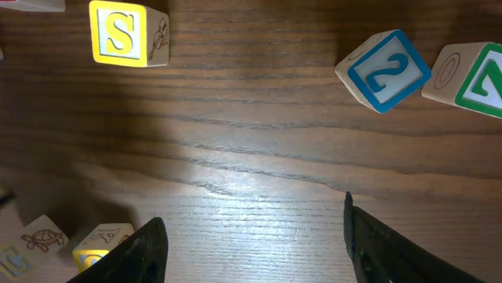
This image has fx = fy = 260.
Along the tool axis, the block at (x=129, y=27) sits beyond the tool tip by 2.6 in.
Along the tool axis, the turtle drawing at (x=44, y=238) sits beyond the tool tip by 3.0 in.
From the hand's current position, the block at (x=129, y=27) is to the left.
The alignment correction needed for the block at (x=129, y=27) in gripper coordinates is 2.3 in left and 2.8 in up.
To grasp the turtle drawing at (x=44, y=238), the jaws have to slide left.
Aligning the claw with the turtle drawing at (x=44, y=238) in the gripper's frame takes 6.3 in left and 3.2 in down.
